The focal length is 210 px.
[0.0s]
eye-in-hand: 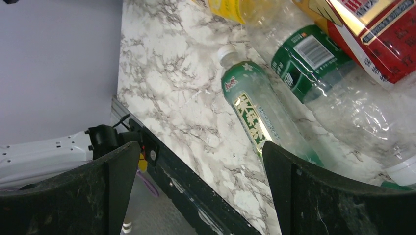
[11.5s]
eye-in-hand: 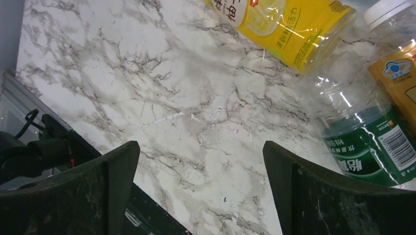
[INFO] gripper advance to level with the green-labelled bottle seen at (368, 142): 1.4 cm.
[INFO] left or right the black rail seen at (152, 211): Left.
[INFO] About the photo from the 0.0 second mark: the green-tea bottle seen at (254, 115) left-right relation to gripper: Right.
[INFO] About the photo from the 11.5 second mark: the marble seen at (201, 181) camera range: 32.8 cm.
